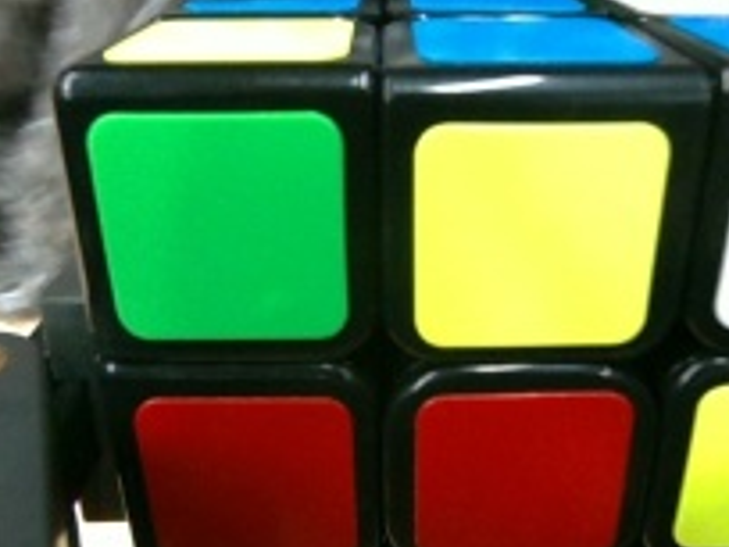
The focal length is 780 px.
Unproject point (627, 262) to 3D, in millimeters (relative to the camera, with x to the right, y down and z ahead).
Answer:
(21, -1, 60)

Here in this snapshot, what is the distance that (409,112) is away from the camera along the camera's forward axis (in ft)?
0.18

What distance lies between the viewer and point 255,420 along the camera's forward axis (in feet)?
0.23

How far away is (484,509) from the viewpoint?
72 mm

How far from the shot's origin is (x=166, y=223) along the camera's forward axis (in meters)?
0.06

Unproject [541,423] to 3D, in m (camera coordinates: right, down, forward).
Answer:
(0.015, 0.013, 0.067)

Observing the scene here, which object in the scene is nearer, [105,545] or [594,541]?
[594,541]

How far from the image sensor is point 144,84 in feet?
0.18

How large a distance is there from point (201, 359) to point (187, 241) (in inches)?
0.42

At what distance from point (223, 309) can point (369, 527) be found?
0.085 feet

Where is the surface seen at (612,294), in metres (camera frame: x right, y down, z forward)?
(0.020, 0.002, 0.061)

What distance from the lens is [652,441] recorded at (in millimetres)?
68

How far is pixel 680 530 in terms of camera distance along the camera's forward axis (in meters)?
0.07

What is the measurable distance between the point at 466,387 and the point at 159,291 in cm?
2.6

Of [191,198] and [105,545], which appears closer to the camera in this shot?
[191,198]

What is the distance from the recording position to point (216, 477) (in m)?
0.07

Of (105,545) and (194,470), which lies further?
(105,545)

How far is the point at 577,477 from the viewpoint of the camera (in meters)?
0.07
